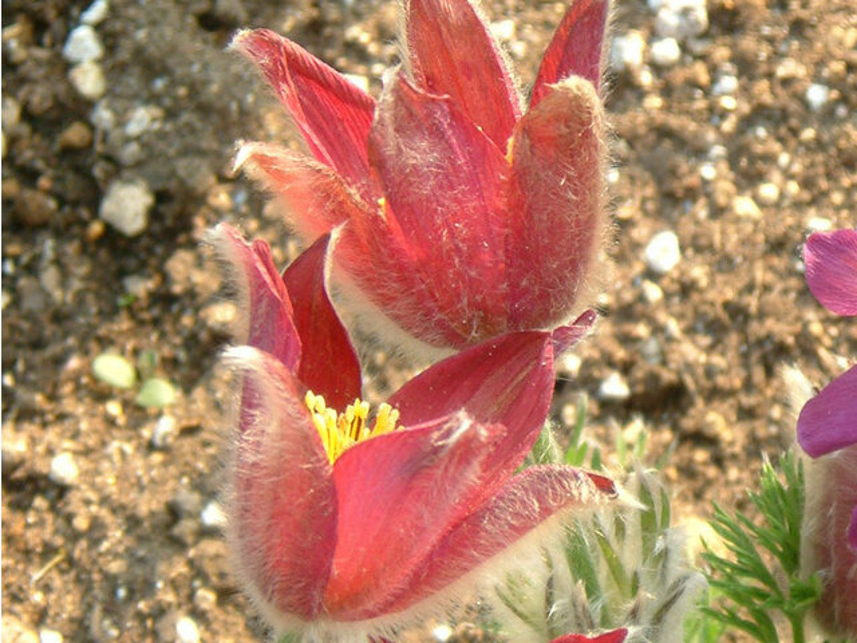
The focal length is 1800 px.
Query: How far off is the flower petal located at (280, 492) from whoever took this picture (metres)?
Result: ~0.241m.
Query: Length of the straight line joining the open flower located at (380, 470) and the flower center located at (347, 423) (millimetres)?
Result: ~35mm.
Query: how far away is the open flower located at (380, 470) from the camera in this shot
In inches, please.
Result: ~9.4in.
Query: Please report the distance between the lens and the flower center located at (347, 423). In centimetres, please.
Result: ~27.2cm.
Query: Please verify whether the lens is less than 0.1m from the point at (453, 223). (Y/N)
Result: N.
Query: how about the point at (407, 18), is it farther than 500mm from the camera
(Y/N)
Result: N.
